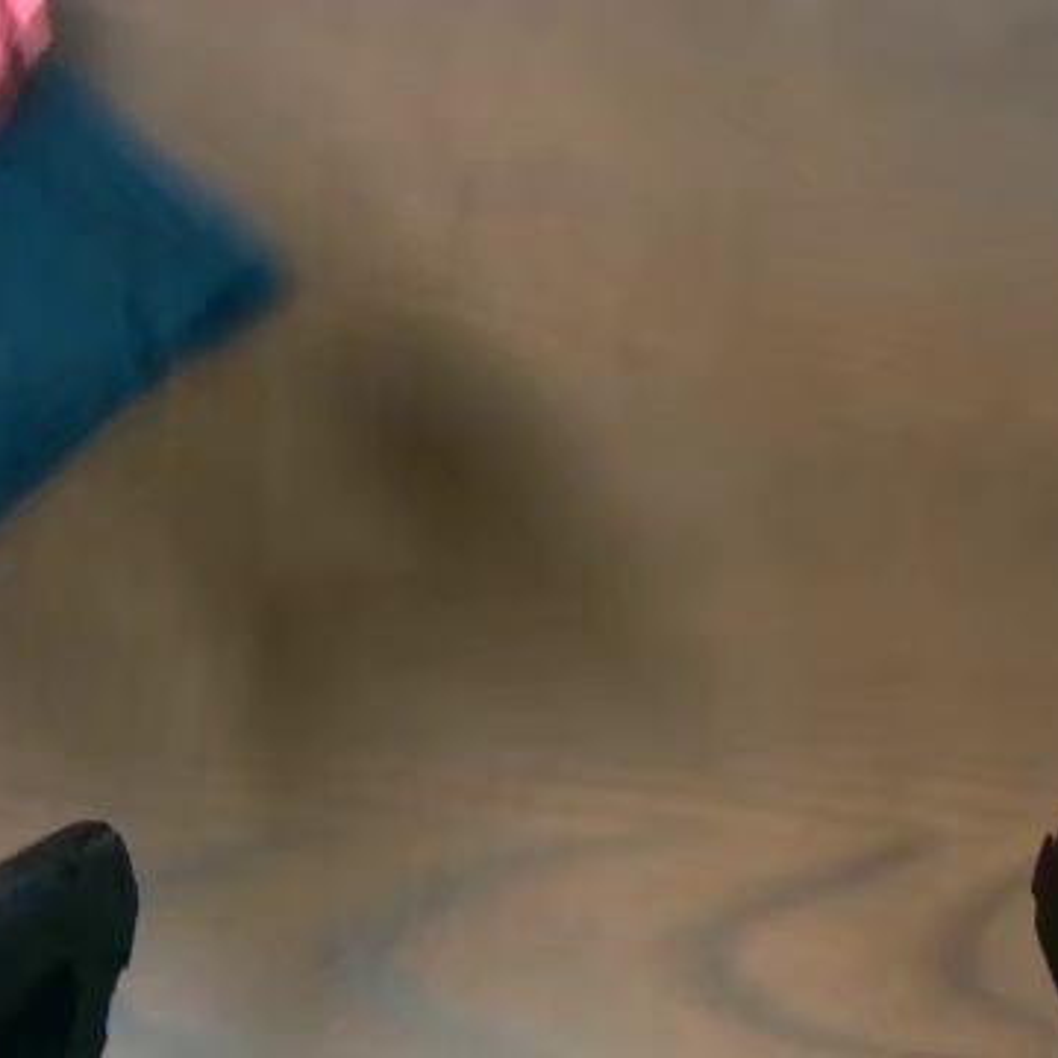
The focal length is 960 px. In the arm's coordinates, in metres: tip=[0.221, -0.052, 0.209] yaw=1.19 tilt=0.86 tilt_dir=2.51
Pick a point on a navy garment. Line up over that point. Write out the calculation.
Navy garment: at (63, 274)
Where the gripper would land: (385, 890)
Offset right in the picture ~ -0.113 m
Offset up in the picture ~ 0.168 m
Picture right, in the arm's axes = (cos(yaw), sin(yaw)) = (cos(1.19), sin(1.19)) = (0.372, 0.928)
Picture up, in the arm's axes = (-sin(yaw), cos(yaw)) = (-0.928, 0.372)
Move = offset right * picture right + offset up * picture up = -0.113 * (0.372, 0.928) + 0.168 * (-0.928, 0.372) = (-0.198, -0.042) m
New position = tip + move = (0.221, -0.052) + (-0.198, -0.042) = (0.023, -0.094) m
Length of the move = sqrt((-0.198)**2 + (-0.042)**2) = 0.202 m
Lined up to begin with (within 0.02 m)? 0.202 >= 0.02, so no
